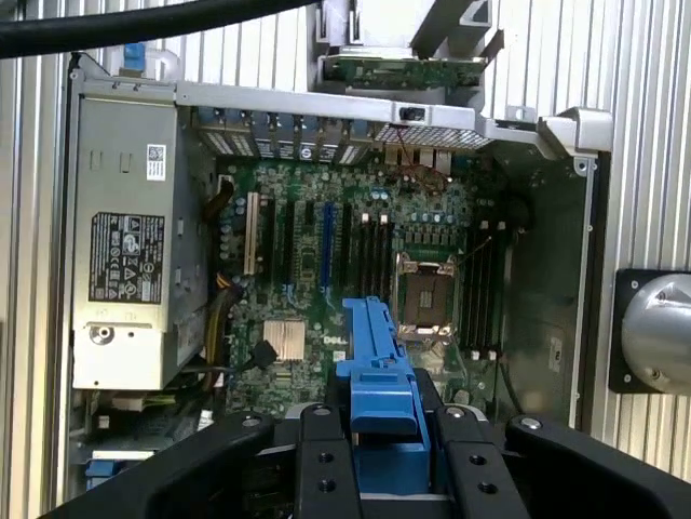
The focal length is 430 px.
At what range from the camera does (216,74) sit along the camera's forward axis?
0.464 meters

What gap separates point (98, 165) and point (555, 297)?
0.394 m

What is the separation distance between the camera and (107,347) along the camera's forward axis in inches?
12.08

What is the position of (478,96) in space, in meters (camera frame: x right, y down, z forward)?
(0.158, -0.198, 0.501)

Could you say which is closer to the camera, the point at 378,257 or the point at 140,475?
the point at 140,475

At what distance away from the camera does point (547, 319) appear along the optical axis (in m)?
0.404

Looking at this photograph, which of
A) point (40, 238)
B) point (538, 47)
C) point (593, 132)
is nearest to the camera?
point (593, 132)

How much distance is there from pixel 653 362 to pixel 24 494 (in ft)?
2.445

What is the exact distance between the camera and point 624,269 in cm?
53.6

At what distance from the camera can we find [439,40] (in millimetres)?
431

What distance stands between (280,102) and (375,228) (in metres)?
0.199

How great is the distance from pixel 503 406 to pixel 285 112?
39.3 centimetres

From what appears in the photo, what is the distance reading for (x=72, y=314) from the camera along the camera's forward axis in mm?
302

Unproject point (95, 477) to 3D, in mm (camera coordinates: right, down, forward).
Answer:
(-189, 161, 318)

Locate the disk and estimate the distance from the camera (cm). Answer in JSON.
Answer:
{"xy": [378, 369], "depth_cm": 13.1}

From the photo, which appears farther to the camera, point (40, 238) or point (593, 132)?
point (40, 238)

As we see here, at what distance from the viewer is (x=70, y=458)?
1.026 ft

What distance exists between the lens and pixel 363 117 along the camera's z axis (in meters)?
0.318

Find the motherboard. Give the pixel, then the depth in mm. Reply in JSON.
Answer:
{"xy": [356, 249], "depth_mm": 475}
